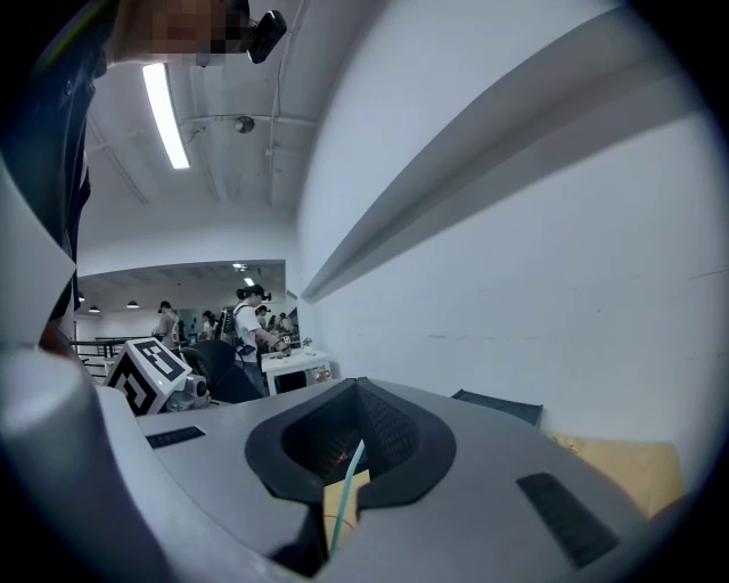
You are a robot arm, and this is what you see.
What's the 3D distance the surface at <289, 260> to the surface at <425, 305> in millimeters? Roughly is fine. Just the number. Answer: 2260
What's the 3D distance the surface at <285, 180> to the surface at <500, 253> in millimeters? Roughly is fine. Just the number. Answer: 2586
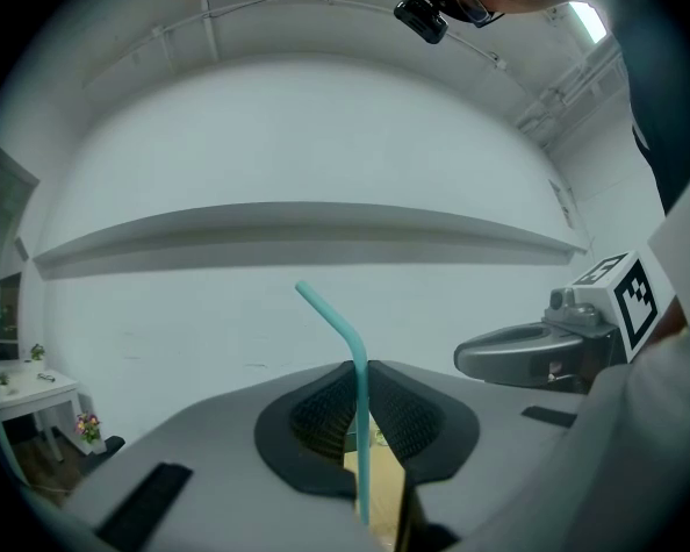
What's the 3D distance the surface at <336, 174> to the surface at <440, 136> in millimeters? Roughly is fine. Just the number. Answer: 697
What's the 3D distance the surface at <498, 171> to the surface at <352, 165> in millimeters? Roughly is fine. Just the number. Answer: 964
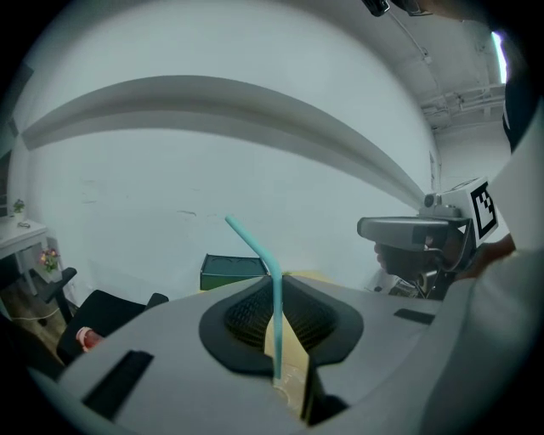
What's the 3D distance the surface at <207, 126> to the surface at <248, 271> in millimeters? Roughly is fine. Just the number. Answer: 628
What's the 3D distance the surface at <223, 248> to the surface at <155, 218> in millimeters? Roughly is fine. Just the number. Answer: 326
